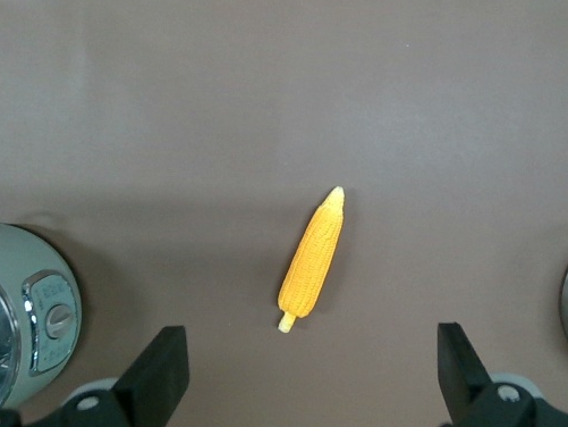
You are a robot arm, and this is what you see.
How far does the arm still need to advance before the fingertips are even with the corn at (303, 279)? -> 403 millimetres
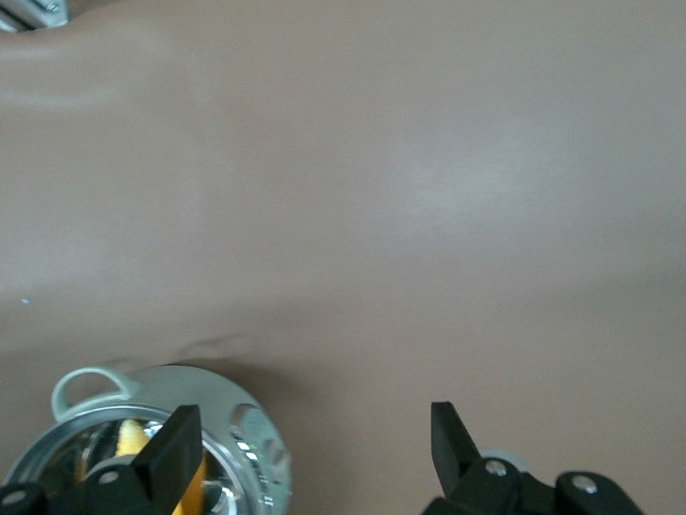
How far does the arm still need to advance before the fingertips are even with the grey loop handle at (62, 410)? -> 206 millimetres
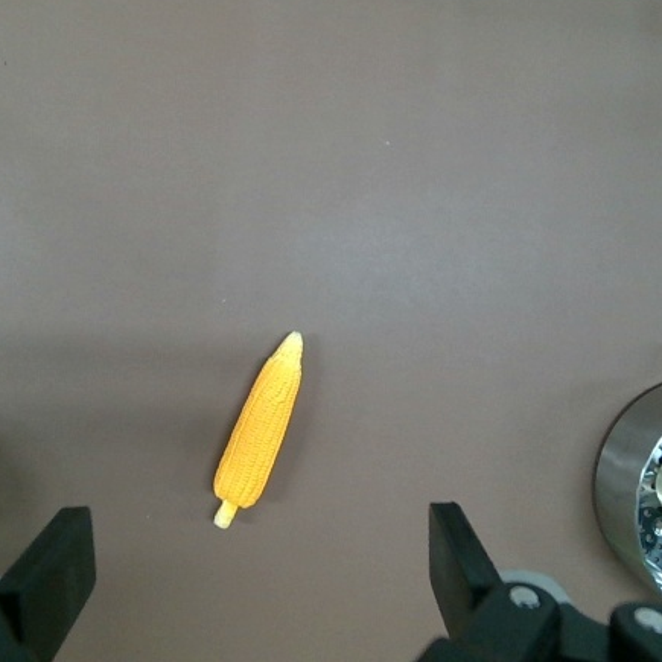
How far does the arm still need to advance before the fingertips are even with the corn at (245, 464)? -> 399 millimetres
